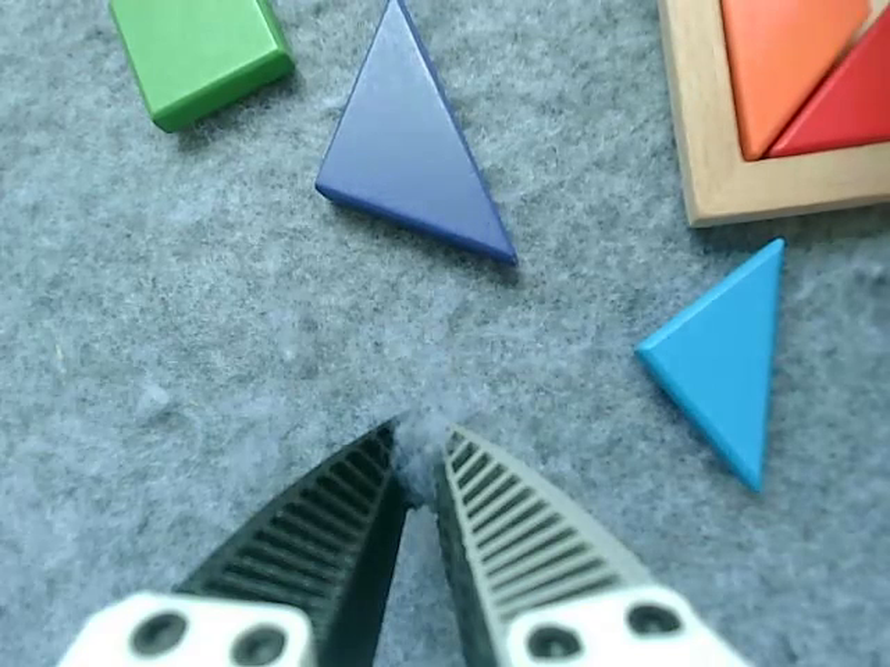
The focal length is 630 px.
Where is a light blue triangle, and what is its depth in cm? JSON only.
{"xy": [723, 355], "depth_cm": 11.7}
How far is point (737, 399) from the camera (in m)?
0.117
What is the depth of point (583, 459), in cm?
12.8
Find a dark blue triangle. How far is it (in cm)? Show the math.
Location: (405, 146)
Opposite edges: (319, 192), (459, 129)
Apparent size = √((459 - 319)² + (192 - 129)²) = 154 px
Real size ≈ 3.2 cm
Depth = focal length · real size / apparent size = 630 · 3.2 / 154 = 13.1 cm
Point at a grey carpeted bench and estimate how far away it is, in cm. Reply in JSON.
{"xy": [168, 320], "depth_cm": 14.6}
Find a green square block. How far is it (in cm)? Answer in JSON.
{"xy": [202, 57], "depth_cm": 14.1}
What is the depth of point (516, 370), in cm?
13.2
